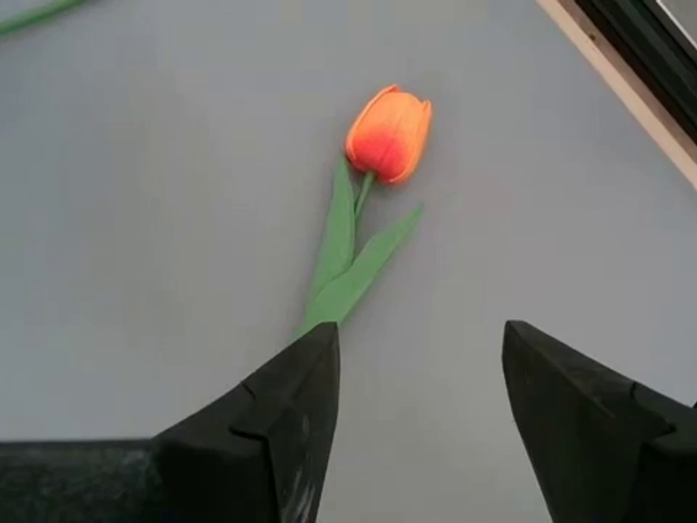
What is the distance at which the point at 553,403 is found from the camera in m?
0.078

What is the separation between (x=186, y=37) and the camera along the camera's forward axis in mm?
232

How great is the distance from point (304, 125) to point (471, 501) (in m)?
0.195

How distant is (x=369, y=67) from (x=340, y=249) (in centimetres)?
9.5

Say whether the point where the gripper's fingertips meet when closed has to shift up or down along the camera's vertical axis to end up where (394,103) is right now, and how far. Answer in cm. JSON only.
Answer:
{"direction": "up", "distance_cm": 9.1}

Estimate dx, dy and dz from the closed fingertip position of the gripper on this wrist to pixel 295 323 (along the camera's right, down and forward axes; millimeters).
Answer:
(-41, 10, 110)

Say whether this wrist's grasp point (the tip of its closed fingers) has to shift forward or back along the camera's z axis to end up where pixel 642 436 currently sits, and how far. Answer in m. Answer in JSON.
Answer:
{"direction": "back", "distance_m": 0.052}

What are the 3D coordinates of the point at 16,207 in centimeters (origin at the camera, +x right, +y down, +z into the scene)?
(-14.7, -2.4, 21.6)

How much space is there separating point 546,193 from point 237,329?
0.548 feet

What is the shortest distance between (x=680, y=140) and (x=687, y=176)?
0.83 inches

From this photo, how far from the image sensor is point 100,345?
21.2 cm

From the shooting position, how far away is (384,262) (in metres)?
0.217

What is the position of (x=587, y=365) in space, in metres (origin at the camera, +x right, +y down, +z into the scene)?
(0.041, 0.018, 0.078)

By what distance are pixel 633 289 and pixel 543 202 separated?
6.5 cm

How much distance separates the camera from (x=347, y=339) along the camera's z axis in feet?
0.718

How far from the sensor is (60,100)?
0.734 feet

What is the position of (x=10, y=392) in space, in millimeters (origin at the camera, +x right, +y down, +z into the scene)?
(-143, 56, 207)

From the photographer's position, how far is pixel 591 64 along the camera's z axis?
0.819 feet

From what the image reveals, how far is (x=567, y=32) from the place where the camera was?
25.1cm

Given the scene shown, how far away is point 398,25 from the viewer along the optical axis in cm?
24.2

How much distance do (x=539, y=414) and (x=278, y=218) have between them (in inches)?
6.42

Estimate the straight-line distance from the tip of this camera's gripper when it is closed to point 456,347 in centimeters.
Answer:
12.1
